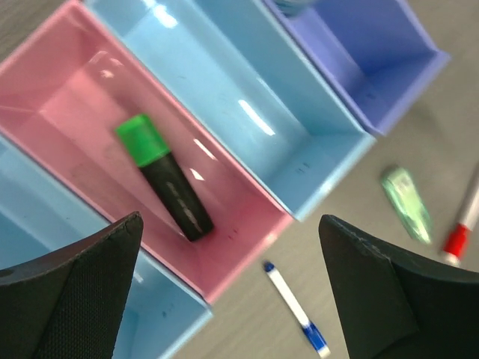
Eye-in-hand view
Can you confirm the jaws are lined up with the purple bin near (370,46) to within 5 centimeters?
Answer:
no
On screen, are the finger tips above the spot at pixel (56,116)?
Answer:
No.
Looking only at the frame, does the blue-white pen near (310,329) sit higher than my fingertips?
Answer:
No.
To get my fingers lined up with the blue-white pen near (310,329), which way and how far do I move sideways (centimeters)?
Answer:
Roughly 7.0 centimeters right.
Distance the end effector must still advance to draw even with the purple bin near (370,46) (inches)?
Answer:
Close to 6.0 inches.
